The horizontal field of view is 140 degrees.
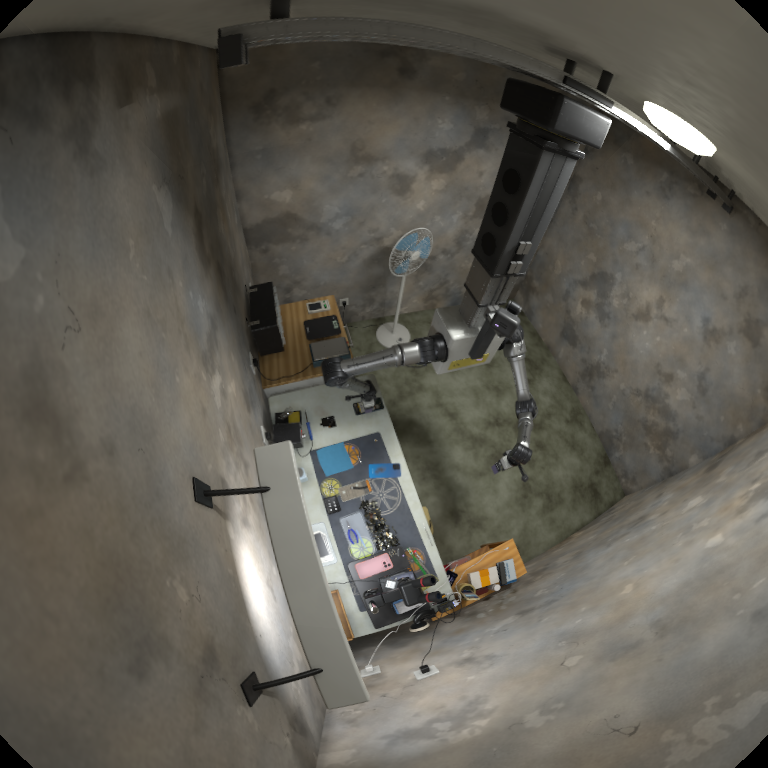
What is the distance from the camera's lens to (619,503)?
2150 millimetres

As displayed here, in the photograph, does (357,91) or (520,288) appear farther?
(520,288)

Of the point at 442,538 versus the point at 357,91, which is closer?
the point at 357,91

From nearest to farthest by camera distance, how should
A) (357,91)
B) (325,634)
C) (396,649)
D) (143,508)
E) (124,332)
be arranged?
(143,508), (124,332), (325,634), (396,649), (357,91)

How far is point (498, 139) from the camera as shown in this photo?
168.7 cm

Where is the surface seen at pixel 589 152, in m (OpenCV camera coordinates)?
(1.774, -1.998, 1.764)

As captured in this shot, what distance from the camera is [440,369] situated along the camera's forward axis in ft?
4.546

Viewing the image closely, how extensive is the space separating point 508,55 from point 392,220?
1914 mm

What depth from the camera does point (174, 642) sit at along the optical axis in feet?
0.776

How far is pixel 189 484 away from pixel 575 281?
319.2 centimetres

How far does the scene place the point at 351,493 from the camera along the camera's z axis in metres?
1.462

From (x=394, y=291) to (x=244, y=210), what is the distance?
5.072ft

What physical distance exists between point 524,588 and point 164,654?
178.0 cm

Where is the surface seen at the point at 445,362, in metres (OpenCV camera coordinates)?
(0.267, -0.093, 1.341)

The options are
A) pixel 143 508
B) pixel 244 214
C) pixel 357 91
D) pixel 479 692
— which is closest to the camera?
pixel 143 508

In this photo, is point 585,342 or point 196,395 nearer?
point 196,395

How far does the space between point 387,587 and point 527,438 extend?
86.8 cm

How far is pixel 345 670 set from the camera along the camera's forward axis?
422mm

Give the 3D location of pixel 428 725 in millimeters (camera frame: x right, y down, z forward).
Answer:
(113, 870, 448)

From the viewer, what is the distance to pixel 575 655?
519 mm

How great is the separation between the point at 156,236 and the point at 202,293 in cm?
33.0

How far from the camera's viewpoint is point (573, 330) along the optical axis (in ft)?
8.831

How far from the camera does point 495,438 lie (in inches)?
98.81
